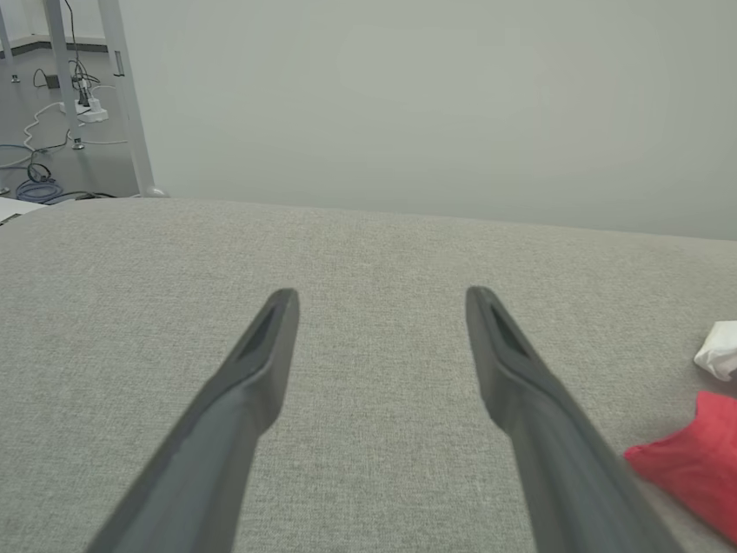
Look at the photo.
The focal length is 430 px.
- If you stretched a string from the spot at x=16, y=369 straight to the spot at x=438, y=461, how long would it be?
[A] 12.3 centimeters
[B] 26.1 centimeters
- B
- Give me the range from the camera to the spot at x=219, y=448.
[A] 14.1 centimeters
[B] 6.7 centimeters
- B
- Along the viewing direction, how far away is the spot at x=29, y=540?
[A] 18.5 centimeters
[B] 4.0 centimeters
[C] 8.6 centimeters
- A
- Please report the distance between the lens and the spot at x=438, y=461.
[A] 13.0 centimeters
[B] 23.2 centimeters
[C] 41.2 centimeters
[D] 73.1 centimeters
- B
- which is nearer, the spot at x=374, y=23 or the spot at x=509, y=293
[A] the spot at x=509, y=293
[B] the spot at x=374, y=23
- A
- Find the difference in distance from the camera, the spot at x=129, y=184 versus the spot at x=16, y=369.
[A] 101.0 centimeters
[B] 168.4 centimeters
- A
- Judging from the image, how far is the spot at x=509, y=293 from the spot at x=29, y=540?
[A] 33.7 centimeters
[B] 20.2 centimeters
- A
